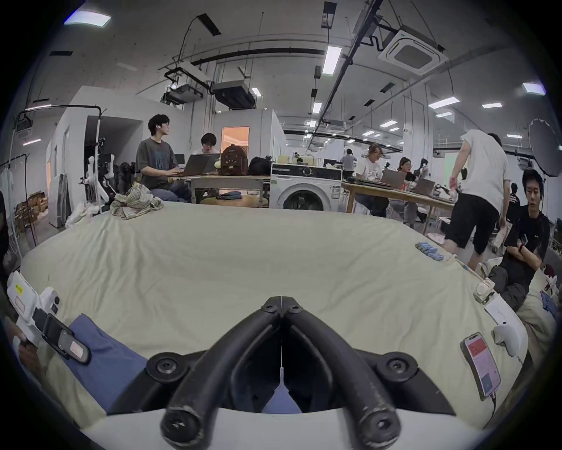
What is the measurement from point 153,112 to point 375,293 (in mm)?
6091

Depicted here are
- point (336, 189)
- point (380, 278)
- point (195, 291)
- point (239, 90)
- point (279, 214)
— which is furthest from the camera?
point (239, 90)

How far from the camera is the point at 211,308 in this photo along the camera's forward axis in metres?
0.26

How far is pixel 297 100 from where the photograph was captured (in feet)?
19.57

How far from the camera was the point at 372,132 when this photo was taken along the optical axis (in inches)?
250.53

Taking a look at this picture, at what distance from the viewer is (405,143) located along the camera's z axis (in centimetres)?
462.9

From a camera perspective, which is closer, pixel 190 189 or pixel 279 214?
pixel 279 214

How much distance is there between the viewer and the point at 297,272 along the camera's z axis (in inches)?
15.22

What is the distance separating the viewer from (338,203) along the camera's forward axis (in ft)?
4.38

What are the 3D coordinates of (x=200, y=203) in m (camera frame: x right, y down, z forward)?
(-0.883, -0.242, 1.683)

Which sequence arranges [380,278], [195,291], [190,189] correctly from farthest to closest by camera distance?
1. [190,189]
2. [380,278]
3. [195,291]

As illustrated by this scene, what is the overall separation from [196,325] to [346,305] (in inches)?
10.72

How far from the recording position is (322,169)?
1257 mm

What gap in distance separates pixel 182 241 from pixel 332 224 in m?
0.63

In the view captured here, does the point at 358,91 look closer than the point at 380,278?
No

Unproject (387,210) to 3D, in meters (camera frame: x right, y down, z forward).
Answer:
(1.431, -0.202, 1.940)

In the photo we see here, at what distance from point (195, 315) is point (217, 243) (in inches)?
11.09

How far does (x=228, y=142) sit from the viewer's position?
5.68 m

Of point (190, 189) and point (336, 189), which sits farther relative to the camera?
point (190, 189)

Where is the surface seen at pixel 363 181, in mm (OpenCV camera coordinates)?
(711, -377, 1281)

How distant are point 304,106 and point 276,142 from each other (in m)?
2.23

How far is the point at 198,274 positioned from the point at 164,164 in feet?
5.62

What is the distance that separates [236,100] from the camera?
174.62 inches
